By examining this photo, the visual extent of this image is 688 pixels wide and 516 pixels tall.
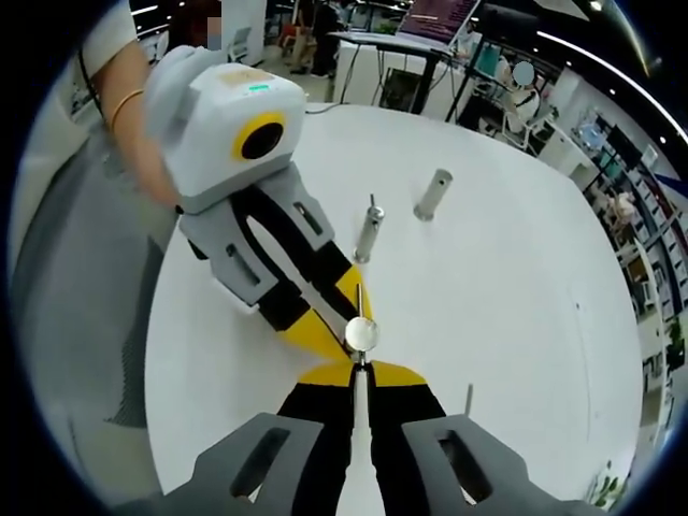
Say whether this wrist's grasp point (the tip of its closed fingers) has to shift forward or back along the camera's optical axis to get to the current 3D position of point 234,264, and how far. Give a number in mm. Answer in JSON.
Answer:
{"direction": "back", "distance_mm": 18}

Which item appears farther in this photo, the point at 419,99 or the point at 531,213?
the point at 419,99

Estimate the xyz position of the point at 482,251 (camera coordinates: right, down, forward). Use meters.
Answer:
(0.158, -0.014, 0.253)

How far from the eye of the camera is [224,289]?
0.592ft

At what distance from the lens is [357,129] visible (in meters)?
0.35

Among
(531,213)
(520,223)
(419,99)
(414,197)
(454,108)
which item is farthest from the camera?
(454,108)

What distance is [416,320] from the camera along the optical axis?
0.20m

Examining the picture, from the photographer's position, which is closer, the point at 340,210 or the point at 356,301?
the point at 356,301

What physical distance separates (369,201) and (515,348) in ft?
0.79

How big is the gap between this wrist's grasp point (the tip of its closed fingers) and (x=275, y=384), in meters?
0.08

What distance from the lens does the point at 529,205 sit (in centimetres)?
34.2

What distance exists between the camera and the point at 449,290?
21.7 centimetres

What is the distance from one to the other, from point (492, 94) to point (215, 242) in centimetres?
243.1

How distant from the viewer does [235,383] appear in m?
0.14

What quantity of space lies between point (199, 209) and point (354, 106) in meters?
0.45

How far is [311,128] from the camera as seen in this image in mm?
333

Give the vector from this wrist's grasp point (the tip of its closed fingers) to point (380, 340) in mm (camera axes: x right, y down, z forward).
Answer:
(17, 4, 59)

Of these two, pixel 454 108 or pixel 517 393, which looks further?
pixel 454 108

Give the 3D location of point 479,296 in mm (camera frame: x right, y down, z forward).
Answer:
(136, 37, 220)

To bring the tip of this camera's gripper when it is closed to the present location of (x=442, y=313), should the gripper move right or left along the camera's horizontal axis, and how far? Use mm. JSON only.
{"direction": "right", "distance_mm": 79}

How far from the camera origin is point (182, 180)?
73 mm

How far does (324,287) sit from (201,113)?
0.12 meters

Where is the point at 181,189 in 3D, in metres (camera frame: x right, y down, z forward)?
(-0.078, -0.033, 0.076)

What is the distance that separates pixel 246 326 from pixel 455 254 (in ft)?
0.74

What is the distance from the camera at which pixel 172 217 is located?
0.21 metres

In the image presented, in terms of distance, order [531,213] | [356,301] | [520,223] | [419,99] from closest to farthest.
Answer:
[356,301] → [520,223] → [531,213] → [419,99]

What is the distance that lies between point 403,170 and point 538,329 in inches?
11.28
